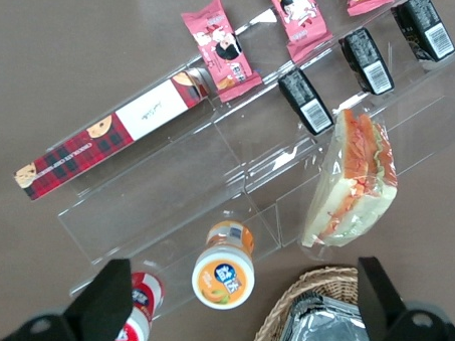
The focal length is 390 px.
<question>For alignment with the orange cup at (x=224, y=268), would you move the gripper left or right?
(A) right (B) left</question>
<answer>(B) left</answer>
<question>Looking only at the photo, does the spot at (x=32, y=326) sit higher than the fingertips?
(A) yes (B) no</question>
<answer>(B) no</answer>
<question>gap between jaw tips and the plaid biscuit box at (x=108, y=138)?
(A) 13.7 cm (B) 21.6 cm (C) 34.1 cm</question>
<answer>(C) 34.1 cm</answer>
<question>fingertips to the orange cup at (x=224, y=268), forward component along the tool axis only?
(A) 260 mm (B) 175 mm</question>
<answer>(B) 175 mm</answer>
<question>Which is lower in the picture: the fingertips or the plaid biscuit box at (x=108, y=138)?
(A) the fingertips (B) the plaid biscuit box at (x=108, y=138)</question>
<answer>(A) the fingertips</answer>
